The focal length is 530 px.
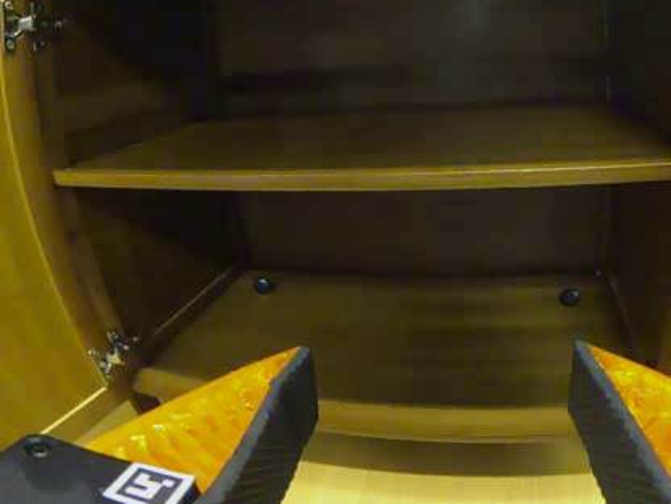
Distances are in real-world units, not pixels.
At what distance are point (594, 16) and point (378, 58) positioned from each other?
1.016 ft

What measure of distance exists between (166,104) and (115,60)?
0.399 feet

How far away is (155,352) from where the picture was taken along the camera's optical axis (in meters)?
0.660

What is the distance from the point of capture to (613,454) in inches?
4.05

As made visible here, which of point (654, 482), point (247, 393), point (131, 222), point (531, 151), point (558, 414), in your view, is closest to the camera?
point (654, 482)

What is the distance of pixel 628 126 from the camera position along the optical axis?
1.382 ft

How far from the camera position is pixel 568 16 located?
563 millimetres

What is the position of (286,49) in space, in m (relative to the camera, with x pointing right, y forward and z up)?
(-0.081, 0.700, 0.327)

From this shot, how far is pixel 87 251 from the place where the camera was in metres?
0.542

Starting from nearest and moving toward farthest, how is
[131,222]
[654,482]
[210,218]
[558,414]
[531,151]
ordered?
[654,482], [531,151], [558,414], [131,222], [210,218]

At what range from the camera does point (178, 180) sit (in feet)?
1.408

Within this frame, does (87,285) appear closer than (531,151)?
No

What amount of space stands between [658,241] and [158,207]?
0.592m

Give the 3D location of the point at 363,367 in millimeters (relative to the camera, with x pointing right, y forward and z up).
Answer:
(28, 606, -157)

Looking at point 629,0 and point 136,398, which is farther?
point 136,398

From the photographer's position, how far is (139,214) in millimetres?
629

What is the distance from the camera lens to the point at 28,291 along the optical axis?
0.455 metres

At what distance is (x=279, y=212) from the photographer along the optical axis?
83.9 cm

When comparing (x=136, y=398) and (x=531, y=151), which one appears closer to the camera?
(x=531, y=151)

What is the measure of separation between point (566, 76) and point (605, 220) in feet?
0.809

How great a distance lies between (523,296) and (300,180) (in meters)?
0.451

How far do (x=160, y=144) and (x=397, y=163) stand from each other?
32.7 centimetres

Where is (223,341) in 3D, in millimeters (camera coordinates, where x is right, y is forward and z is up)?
(-154, 689, -142)
